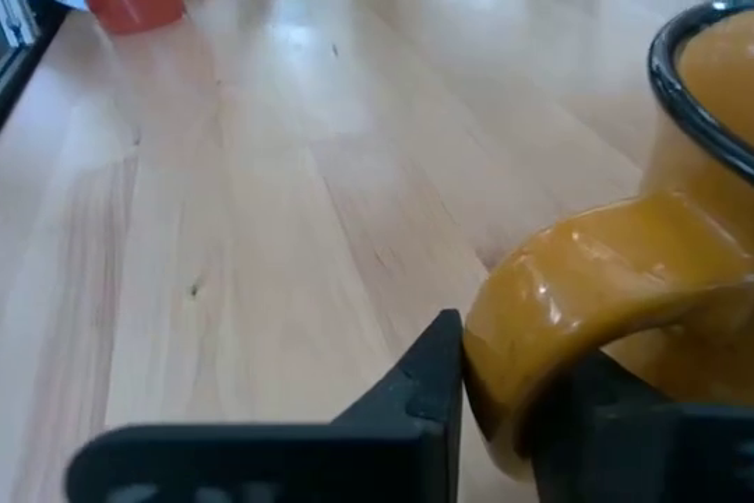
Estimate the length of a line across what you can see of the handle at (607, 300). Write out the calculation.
Physical size ≈ 5.1 cm
Edges: (469, 396), (716, 226)
Size in the image = √((716 - 469)² + (396 - 226)²) = 300 px
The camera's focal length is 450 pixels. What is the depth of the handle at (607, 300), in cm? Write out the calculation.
Depth = focal length · physical size / size in the image = 450 · 5.1 / 300 = 7.7 cm
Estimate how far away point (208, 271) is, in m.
0.195
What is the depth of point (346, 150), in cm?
25.1
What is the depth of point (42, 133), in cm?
30.6
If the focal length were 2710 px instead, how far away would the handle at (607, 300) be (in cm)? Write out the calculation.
Depth = focal length · physical size / size in the image = 2710 · 5.1 / 300 = 46.1 cm
